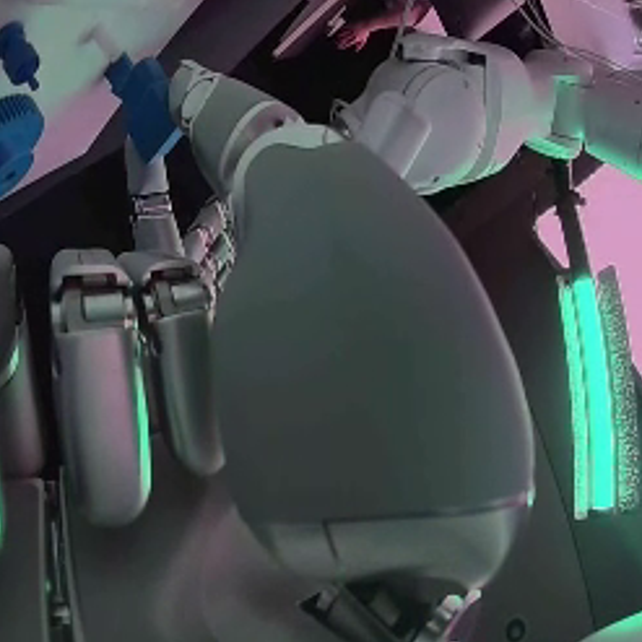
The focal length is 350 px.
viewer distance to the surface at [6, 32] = 70 millimetres
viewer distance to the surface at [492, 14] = 1023 millimetres
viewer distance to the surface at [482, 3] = 1019 millimetres
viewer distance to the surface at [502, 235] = 2390 millimetres
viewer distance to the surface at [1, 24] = 66 millimetres
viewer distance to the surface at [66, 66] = 129 millimetres
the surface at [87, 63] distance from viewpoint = 145 millimetres
